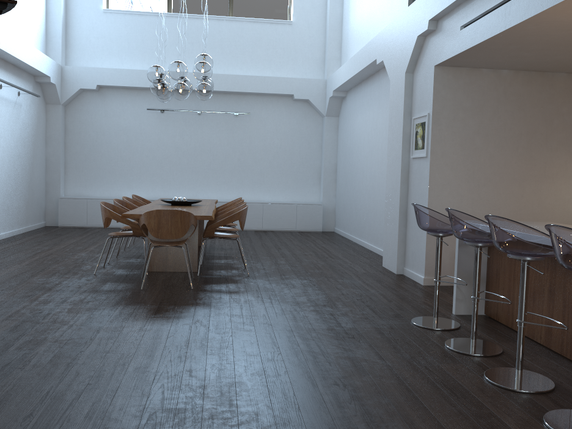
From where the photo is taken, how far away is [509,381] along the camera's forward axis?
130 inches

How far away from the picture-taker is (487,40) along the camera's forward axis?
4.92 m

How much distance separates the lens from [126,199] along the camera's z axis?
813 centimetres

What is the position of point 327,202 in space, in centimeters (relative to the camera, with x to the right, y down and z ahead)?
(92, -27, 1206)

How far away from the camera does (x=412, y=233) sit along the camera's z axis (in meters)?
6.70

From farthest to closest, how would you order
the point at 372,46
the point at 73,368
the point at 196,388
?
the point at 372,46 > the point at 73,368 > the point at 196,388

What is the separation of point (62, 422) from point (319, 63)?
1063cm

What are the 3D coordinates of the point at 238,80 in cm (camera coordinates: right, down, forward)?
(-102, -289, 1163)

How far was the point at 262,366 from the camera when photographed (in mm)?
3440

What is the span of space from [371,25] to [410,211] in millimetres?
4251

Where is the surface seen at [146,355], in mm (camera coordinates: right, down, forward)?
(-915, 931, 3572)

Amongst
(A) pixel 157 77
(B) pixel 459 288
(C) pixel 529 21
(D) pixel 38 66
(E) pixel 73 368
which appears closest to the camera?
(E) pixel 73 368

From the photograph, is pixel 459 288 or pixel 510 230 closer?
pixel 510 230

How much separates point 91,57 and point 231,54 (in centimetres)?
299

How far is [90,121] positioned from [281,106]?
4.16 metres

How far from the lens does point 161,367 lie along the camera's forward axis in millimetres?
3371

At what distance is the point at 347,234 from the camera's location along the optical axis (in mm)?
10861

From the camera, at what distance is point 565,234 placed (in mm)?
2583

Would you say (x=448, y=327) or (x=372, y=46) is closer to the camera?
(x=448, y=327)

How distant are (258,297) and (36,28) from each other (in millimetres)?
8214

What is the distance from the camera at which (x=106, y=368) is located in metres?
3.33

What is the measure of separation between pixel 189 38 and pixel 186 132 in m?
2.04

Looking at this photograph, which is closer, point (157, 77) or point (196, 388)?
point (196, 388)
